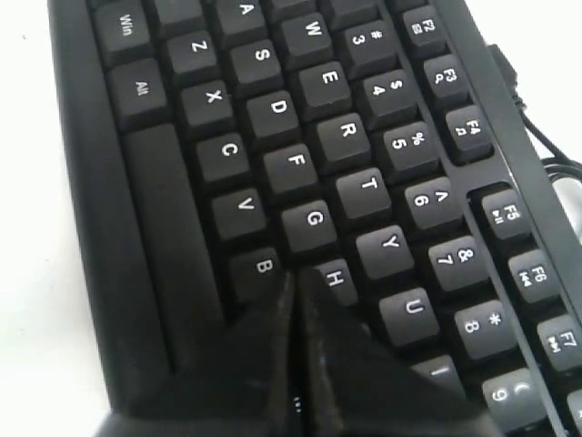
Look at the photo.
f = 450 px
**Question:** lateral delta fingertips to the keyboard at (253, 140)
Use inches. Answer in a sentence.
**Answer:** Seen from the wrist camera, the keyboard at (253, 140) is offset from the fingertips by 0.5 in left.

**Question:** How far must you still advance to be level with the keyboard at (253, 140)? Use inches. Answer in a sentence.
**Answer:** In the gripper's forward direction, the gap from the tips to the keyboard at (253, 140) measures 1.5 in.

